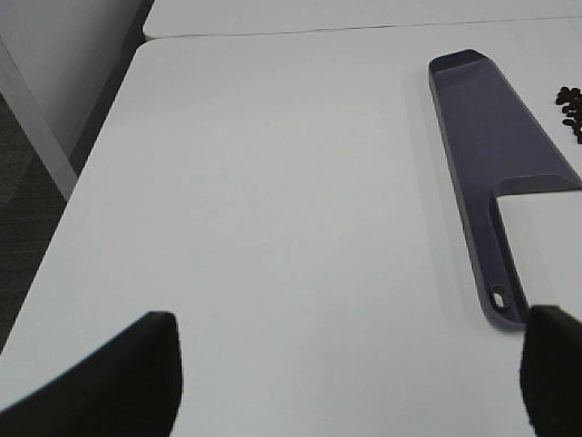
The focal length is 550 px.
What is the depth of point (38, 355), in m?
0.403
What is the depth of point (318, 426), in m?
0.353
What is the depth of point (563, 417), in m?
0.102
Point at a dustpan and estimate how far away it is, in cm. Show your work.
Position in the image: (497, 149)
Edge pixels: (456, 198), (574, 171)
Apparent span = sqrt((574 - 456)**2 + (198 - 171)**2) = 121 px
Actual span ~ 10.9 cm
Depth = focal length * actual span / apparent span = 550 * 10.9 / 121 = 49.5 cm
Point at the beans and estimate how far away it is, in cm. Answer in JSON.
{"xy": [575, 112], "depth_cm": 54.9}
